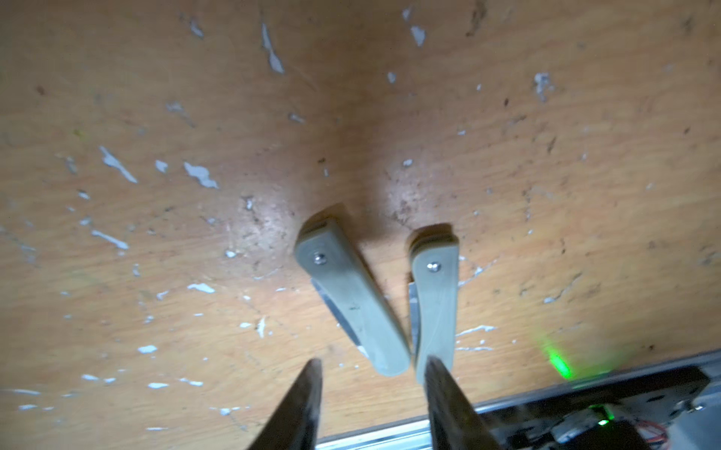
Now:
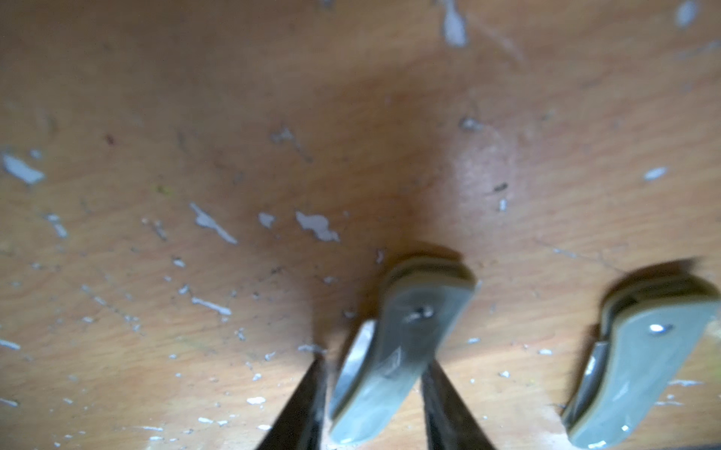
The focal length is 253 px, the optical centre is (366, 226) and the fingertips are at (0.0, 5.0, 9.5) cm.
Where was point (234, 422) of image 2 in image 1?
[123, 379]
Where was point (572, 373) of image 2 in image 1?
[408, 317]
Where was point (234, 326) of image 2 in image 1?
[130, 261]
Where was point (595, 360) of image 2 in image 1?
[413, 299]
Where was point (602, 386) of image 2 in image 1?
[421, 319]
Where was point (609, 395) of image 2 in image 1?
[426, 327]
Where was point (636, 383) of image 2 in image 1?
[438, 314]
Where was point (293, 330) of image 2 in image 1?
[183, 268]
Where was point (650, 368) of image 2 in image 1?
[440, 300]
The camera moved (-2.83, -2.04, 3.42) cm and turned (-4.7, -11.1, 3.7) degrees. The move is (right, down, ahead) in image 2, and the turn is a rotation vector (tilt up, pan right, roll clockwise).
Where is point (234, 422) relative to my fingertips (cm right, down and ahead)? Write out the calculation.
Match in image 1: (123, 379)
Lens distortion: small
With the camera's turn undone = (123, 379) rotated by (4.7, 11.1, -3.7) degrees = (218, 345)
Disparity in y = 345 - 422 = -77 px
Pixels from centre = 345 - 226 = 119 px
Depth = (focal length * move down - pixels from centre * move ahead) / disparity = (253 * (-2.04) - 119 * 3.42) / (-77) = (-516.12 - 406.98) / (-77) = -923.1 / (-77) = 12.0 cm
Right of the camera ~ -6.3 cm
Down from the camera ~ 8.8 cm
From the fingertips = (right, down, depth) - fingertips = (-6.3, 8.8, 12.0) - (0.0, 5.0, 9.5) = (-6.3, 3.8, 2.5) cm
Would the fingertips close on that exact spot? no
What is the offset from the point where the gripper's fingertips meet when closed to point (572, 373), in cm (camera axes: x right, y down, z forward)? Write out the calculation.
Match in image 1: (408, 317)
Lens distortion: small
With the camera's turn undone = (408, 317) rotated by (4.7, 11.1, -3.7) degrees = (464, 294)
Disparity in x = 464 - 572 = -108 px
Pixels from centre = 464 - 366 = 98 px
Depth = (focal length * move right - pixels from centre * move ahead) / disparity = (253 * (-2.83) - 98 * 3.42) / (-108) = (-715.99 - 335.16) / (-108) = -1051.15 / (-108) = 9.7 cm
Right of the camera ~ 7.9 cm
Down from the camera ~ 5.3 cm
From the fingertips = (right, down, depth) - fingertips = (7.9, 5.3, 9.7) - (0.0, 5.0, 9.5) = (7.9, 0.3, 0.2) cm
Would the fingertips close on that exact spot? no
